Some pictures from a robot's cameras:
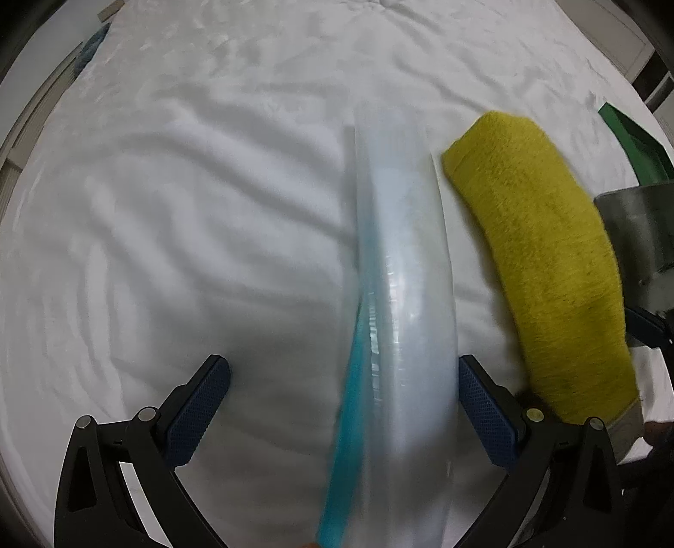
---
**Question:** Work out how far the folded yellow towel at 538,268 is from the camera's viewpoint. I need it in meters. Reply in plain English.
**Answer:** The camera is 0.087 meters from the folded yellow towel at 538,268.

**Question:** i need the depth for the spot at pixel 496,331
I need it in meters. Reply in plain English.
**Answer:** About 0.104 meters.

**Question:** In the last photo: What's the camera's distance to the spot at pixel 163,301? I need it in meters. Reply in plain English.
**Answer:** It's about 0.110 meters away.

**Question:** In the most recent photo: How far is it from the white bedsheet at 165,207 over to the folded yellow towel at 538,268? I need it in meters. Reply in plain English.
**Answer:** Somewhere around 0.186 meters.

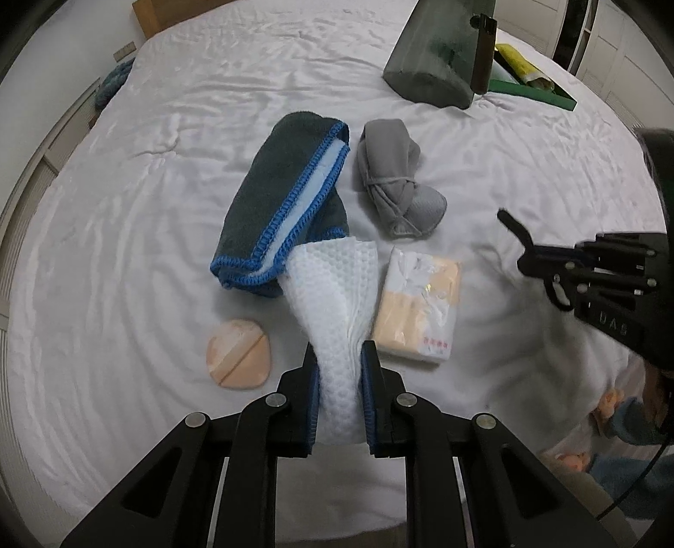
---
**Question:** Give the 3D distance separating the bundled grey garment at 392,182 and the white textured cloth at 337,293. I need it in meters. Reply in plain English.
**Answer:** Looks like 0.104 meters.

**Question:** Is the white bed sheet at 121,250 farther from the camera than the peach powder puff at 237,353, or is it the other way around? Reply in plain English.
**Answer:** It would be the white bed sheet.

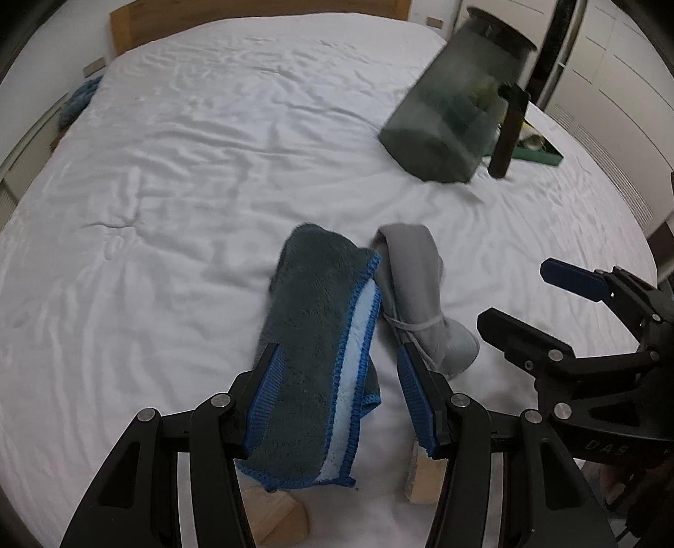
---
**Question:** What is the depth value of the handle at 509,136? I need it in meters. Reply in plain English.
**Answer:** Looks like 0.185 meters.

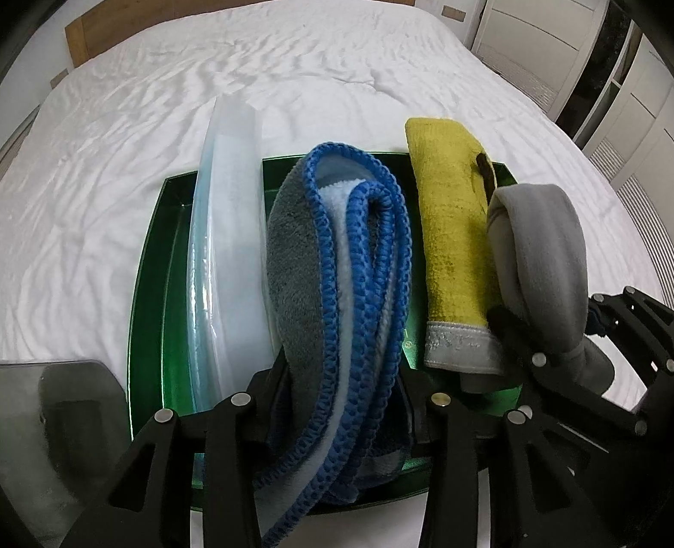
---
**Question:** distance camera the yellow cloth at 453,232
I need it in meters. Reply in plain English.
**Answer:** Roughly 0.133 meters.

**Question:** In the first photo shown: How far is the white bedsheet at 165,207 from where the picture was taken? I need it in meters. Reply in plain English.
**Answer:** Maybe 0.121 meters.

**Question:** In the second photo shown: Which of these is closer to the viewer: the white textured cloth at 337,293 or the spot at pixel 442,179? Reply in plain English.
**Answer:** The white textured cloth at 337,293 sits closer.

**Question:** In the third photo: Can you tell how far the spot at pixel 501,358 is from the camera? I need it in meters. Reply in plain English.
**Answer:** Roughly 0.167 meters.

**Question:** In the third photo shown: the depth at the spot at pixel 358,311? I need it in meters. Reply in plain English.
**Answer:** The camera is 0.135 meters from the spot at pixel 358,311.

